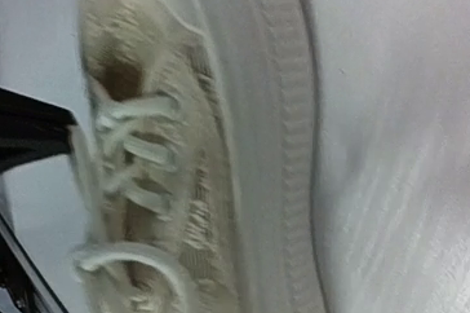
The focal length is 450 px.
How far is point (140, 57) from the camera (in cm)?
17.1
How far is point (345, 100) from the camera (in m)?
0.143
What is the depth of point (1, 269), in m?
0.549
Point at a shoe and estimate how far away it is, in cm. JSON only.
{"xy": [196, 268], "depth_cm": 13.5}
